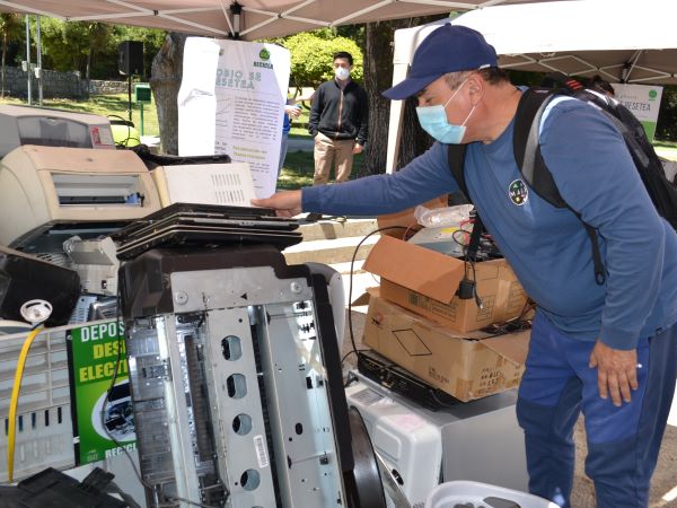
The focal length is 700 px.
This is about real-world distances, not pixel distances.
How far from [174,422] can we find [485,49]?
128 cm

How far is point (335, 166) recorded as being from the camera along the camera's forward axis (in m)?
8.39

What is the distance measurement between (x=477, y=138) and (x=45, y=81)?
25.1 m

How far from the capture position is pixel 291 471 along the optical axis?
65.0 inches

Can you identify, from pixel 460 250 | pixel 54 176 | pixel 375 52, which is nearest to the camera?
pixel 54 176

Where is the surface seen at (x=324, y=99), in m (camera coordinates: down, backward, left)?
(-1.77, -8.05, 0.16)

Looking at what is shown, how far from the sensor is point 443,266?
2.83 m

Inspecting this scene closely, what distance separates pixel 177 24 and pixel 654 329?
13.8 ft

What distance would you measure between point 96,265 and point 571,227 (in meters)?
1.51

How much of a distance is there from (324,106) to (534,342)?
6.21 m

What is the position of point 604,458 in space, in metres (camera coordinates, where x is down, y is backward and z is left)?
(0.60, -2.02, -0.78)

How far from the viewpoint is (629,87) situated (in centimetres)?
778

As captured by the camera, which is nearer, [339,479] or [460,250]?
[339,479]

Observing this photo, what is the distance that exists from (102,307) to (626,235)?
1.50m

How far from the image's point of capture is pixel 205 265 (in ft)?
5.35

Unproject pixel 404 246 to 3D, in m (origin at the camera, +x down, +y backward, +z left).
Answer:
(-0.03, -3.06, -0.29)

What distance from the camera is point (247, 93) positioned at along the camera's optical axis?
4871mm

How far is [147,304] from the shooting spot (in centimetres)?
158

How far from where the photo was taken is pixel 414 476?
2.55 m

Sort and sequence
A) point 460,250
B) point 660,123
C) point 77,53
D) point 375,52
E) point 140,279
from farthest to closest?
point 77,53 → point 660,123 → point 375,52 → point 460,250 → point 140,279

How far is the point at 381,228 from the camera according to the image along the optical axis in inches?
138

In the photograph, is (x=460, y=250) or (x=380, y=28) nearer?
(x=460, y=250)

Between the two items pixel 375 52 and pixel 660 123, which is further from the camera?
pixel 660 123
